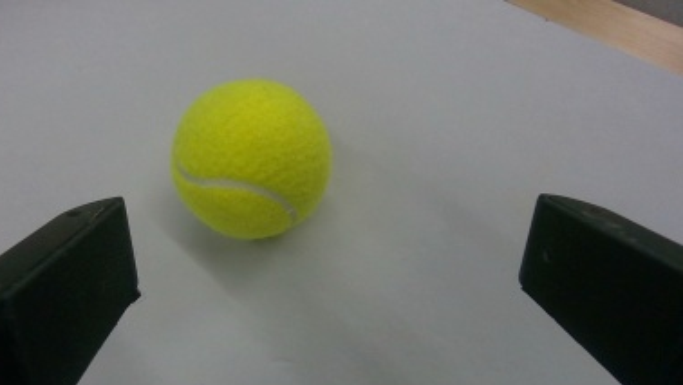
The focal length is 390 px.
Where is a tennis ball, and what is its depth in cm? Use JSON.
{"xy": [250, 165], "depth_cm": 13.7}
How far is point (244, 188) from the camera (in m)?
0.14
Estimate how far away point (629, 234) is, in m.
0.07
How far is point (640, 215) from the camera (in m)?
0.20
